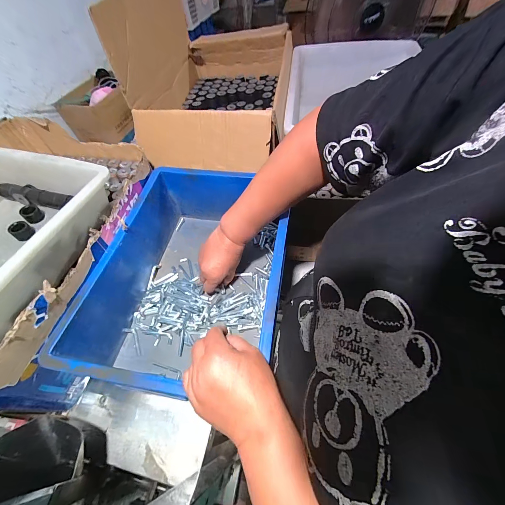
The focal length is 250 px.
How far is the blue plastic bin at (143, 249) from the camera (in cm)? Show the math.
Edge pixels: (40, 351), (271, 349)
Physical size: about 43.0 cm
Size in pixels = sqrt((271 - 40)^2 + (351 - 349)^2) = 231 px
Depth = focal length * physical size / size in pixels = 250 * 43.0 / 231 = 46.5 cm
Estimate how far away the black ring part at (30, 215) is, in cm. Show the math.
Edge pixels: (19, 214), (45, 214)
Physical size: about 4.6 cm
Size in pixels = 45 - 19 = 26 px
Depth = focal length * physical size / size in pixels = 250 * 4.6 / 26 = 44.2 cm
